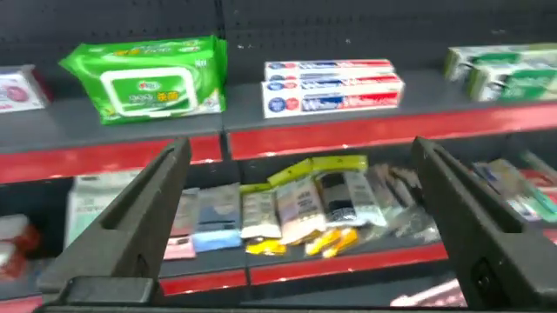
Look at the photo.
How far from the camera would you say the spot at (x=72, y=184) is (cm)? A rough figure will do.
About 78 centimetres
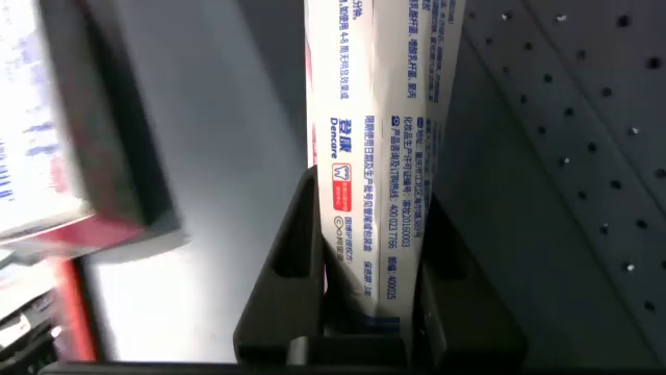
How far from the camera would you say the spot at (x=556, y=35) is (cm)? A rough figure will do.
About 20 centimetres
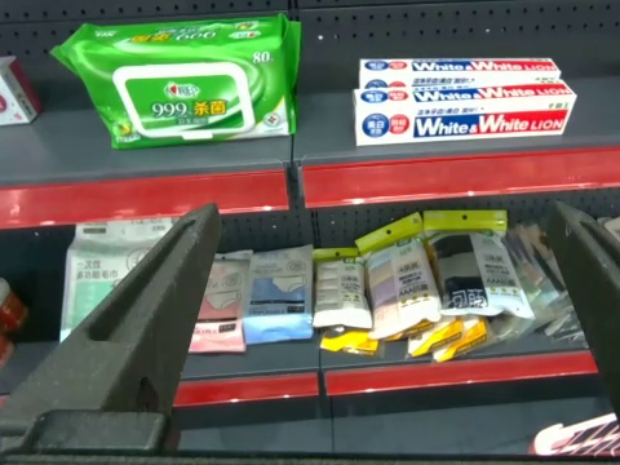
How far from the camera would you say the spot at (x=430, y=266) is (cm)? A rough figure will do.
About 71 centimetres
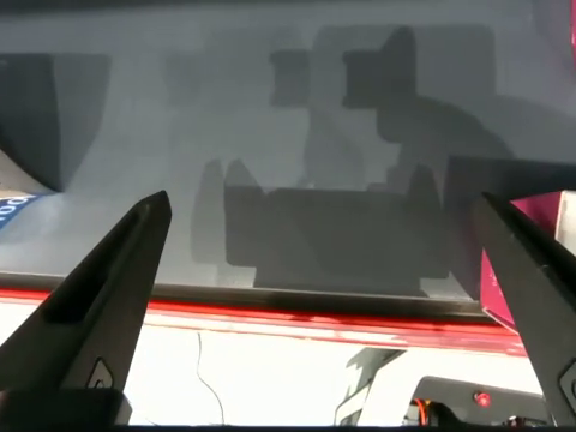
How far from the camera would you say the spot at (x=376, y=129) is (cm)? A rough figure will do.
About 17 centimetres
